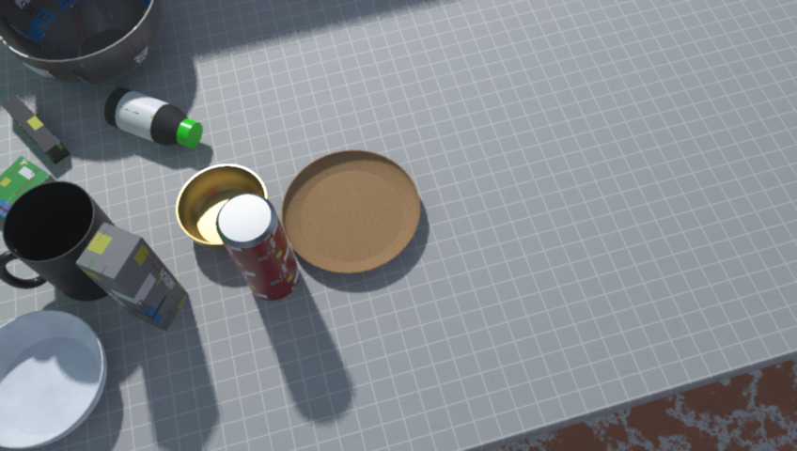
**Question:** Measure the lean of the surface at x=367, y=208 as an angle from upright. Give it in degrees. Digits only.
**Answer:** 90

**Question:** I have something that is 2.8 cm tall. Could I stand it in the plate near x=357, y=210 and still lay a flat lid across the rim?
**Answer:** no

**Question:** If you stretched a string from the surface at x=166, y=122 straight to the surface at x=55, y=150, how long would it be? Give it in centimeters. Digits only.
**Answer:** 13.2

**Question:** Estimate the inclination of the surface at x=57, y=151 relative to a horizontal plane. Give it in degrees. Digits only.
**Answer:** 89

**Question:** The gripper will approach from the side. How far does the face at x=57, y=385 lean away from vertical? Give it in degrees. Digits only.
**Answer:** 90

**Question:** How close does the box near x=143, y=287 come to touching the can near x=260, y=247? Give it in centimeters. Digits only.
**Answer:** 6.2

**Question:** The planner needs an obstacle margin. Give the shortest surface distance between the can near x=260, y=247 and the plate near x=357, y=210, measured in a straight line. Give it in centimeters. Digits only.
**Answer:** 0.5

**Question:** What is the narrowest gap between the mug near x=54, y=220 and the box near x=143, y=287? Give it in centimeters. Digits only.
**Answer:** 2.8

